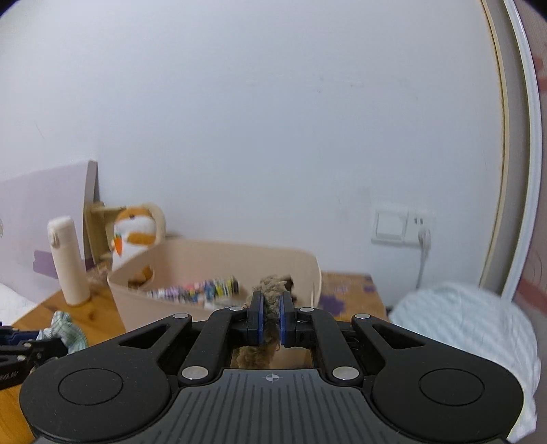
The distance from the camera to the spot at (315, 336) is 0.08 metres.
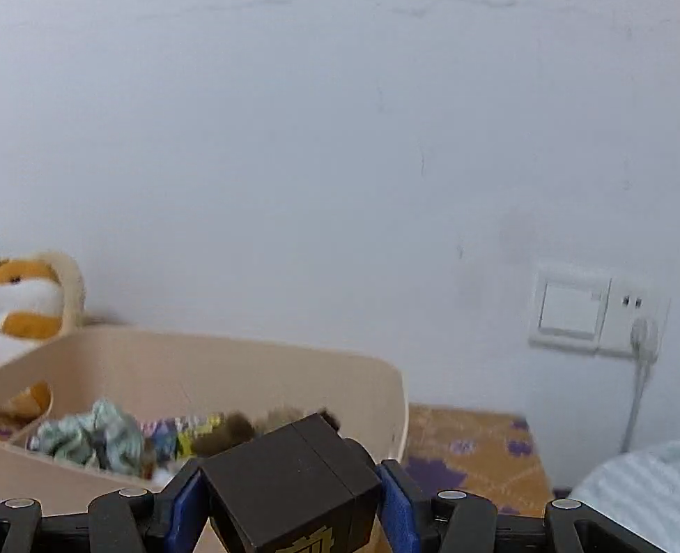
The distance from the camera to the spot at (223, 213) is 0.57 metres.
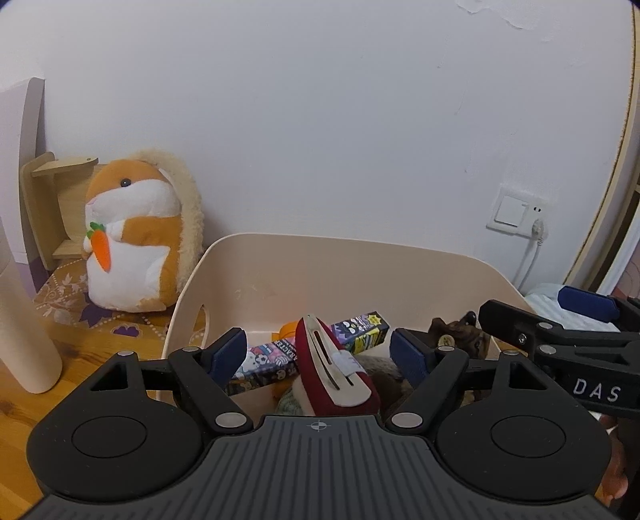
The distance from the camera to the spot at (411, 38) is 0.31 metres.
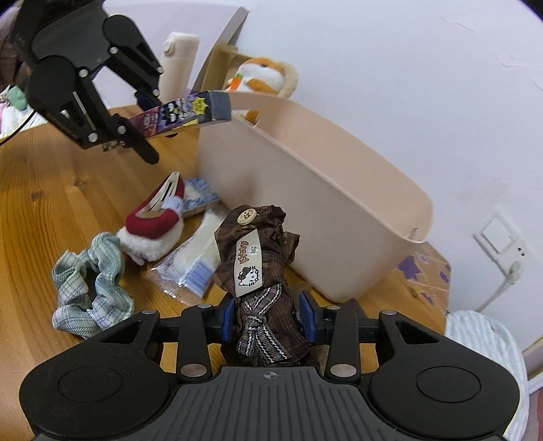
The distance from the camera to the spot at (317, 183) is 0.21 metres.
